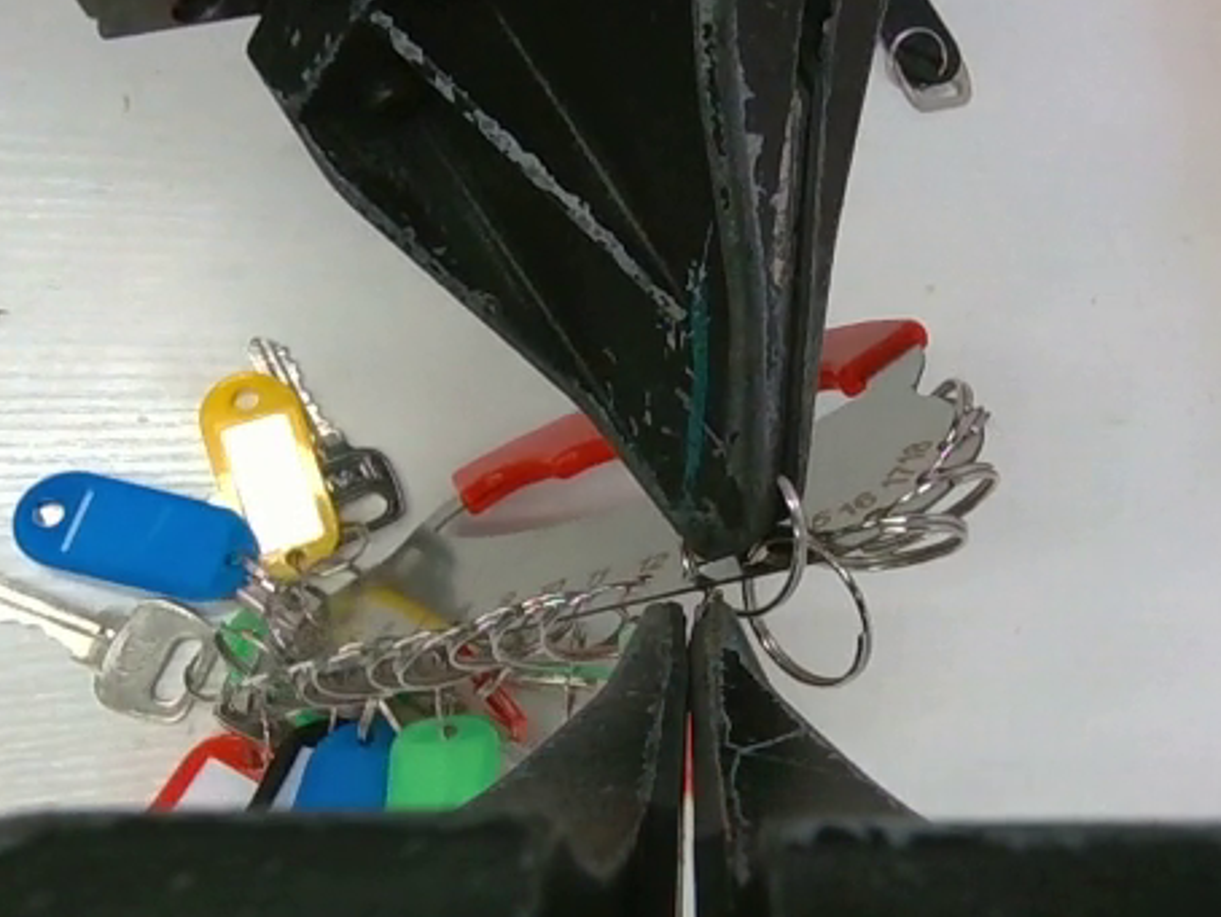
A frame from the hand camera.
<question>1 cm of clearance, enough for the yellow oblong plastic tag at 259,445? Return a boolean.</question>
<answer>False</answer>
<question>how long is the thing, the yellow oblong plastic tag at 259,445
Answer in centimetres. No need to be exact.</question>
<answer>5</answer>
